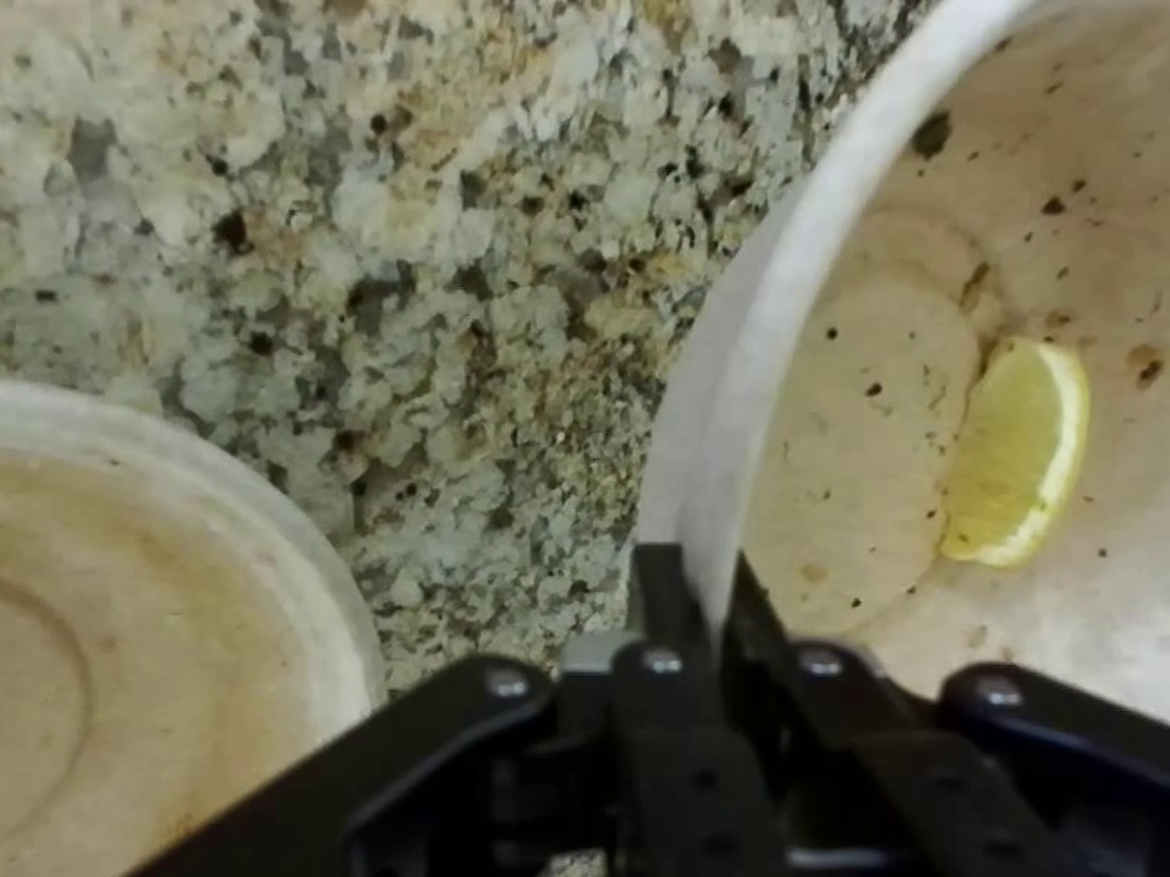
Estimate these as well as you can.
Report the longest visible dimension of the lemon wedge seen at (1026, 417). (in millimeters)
52 mm
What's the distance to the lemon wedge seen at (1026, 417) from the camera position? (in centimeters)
24.7 cm
